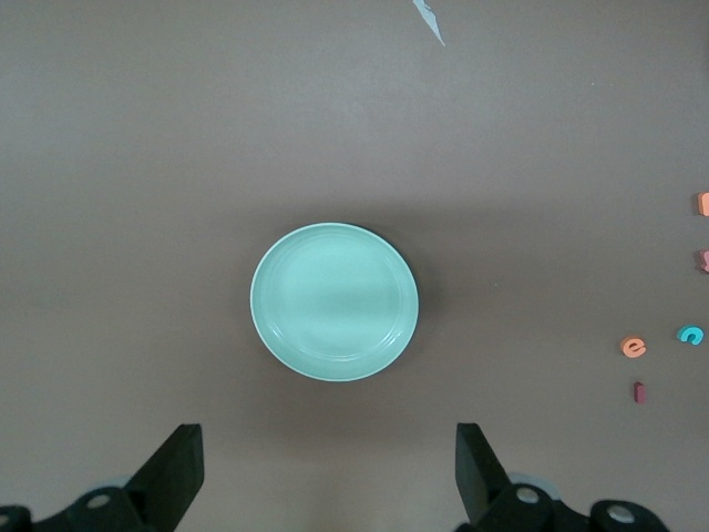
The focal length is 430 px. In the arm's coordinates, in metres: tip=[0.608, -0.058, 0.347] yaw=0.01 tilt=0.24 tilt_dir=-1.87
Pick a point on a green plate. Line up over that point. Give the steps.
Green plate: pixel (334, 303)
Spot straight below the gripper: (369, 235)
Offset right in the image ~ -0.044 m
Offset up in the image ~ -0.087 m
Image right, in the arm's axes = (cos(yaw), sin(yaw)) = (cos(0.01), sin(0.01)) = (1.000, 0.010)
Image up, in the arm's axes = (-sin(yaw), cos(yaw)) = (-0.010, 1.000)
Move = offset right * image right + offset up * image up = -0.044 * (1.000, 0.010) + (-0.087) * (-0.010, 1.000) = (-0.043, -0.087) m
Target = tip + move = (0.608, -0.058) + (-0.043, -0.087) = (0.565, -0.145) m
Length of the move = sqrt((-0.043)**2 + (-0.087)**2) = 0.097 m
Lined up to begin with (within 0.02 m)? 0.097 >= 0.02, so no
